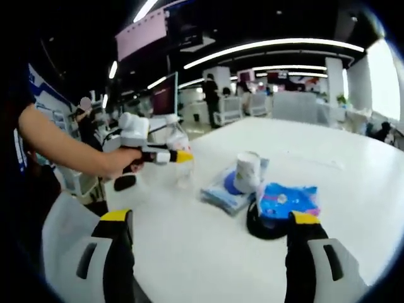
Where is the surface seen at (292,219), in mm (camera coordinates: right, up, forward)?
(66, -52, 80)

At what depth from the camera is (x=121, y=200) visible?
1.110 ft

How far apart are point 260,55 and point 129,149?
5827 millimetres

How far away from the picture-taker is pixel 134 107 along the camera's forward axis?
4548mm

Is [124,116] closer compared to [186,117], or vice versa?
[124,116]

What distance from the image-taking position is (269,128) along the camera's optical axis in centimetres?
77.3

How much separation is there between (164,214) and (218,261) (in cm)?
17.2

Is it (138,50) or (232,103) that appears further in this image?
(232,103)

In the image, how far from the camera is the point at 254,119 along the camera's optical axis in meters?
1.059

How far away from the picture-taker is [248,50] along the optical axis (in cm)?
386.6

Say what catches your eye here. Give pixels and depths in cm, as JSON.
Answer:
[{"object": "blue flat packet", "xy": [222, 189], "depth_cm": 33.3}, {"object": "bottle", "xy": [179, 140], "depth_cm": 32.6}]

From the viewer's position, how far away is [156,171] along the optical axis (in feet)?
1.600

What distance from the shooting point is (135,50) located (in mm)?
519

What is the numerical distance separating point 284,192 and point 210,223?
164 mm

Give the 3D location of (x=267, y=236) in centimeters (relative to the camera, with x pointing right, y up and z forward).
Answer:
(10.6, -14.9, 19.0)

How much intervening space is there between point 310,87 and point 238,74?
3.292 m

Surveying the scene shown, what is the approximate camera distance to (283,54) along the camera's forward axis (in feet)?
11.801

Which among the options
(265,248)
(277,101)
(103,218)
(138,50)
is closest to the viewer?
(103,218)
